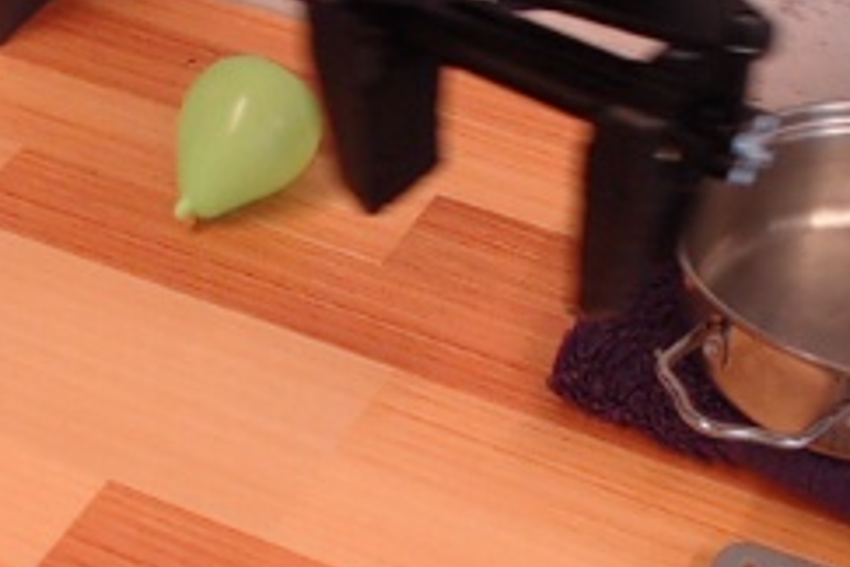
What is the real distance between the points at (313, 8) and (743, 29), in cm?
8.9
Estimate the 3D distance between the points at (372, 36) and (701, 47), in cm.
6.7
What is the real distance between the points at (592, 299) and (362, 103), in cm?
6.0
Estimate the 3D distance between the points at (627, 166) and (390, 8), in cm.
6.2
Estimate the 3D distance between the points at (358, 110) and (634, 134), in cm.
6.6
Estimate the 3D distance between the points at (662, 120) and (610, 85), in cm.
1.8
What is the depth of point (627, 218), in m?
0.386
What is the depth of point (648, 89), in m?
0.374
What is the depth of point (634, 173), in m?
0.379
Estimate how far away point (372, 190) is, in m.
0.433
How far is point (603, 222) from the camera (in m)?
0.391
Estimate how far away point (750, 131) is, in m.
0.379
